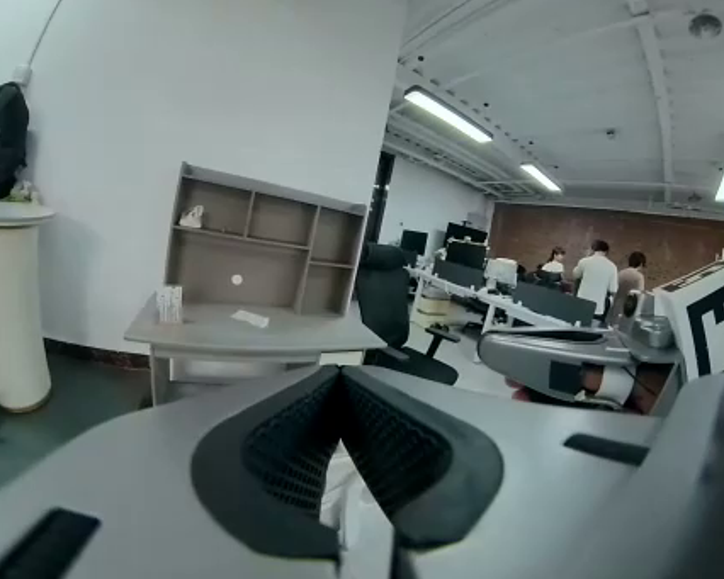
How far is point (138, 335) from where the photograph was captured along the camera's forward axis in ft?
2.198

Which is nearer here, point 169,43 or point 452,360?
point 169,43

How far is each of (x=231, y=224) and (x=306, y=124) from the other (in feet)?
2.059

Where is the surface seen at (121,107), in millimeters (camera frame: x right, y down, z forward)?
(-1044, -733, 650)

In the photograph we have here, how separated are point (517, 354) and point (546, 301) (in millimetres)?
2631

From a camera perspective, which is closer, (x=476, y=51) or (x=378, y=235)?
(x=476, y=51)

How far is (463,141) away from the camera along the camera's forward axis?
3521 mm

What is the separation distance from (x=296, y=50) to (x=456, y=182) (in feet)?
15.425

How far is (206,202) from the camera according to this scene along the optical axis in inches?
39.03

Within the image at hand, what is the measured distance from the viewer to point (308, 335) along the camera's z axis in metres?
1.081

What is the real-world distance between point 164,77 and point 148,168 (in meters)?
0.433

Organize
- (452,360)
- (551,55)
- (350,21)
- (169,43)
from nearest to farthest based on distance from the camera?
1. (169,43)
2. (350,21)
3. (551,55)
4. (452,360)

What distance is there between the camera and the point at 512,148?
323.0cm

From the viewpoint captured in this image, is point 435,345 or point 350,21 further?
point 435,345

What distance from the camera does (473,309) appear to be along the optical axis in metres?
4.827

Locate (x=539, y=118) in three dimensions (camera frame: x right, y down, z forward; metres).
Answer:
(2.218, -1.964, 2.326)

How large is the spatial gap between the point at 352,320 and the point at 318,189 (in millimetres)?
713

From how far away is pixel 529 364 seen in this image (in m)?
0.145

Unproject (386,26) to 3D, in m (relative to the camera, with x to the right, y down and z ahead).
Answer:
(0.186, -1.612, 1.075)

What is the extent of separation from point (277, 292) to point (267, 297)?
5.9 cm

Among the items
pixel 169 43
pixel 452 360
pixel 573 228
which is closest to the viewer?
pixel 169 43

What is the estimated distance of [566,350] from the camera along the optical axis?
0.431 feet

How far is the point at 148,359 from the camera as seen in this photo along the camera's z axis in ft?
3.469
